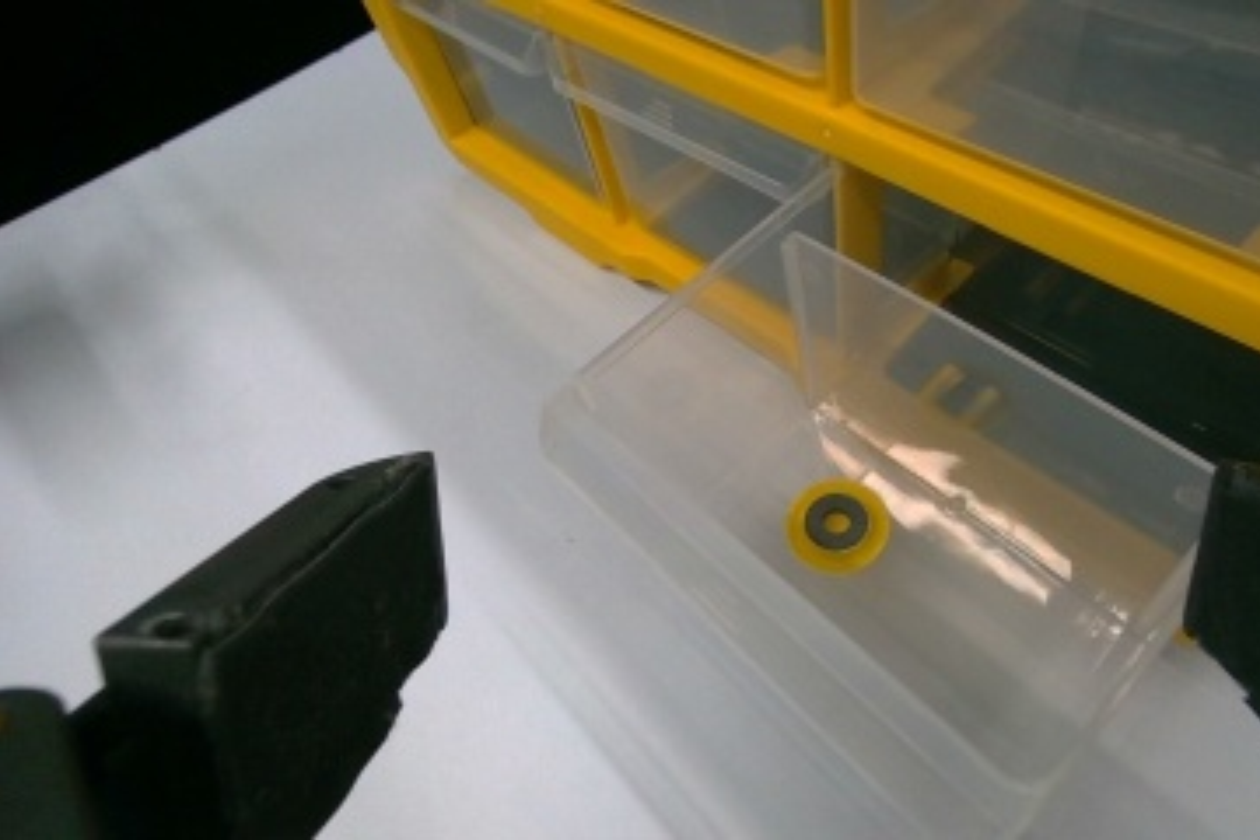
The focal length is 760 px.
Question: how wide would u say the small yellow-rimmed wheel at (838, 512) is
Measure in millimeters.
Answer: The breadth of the small yellow-rimmed wheel at (838, 512) is about 27mm.

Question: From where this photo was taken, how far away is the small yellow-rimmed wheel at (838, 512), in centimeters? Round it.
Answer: The depth of the small yellow-rimmed wheel at (838, 512) is 22cm.

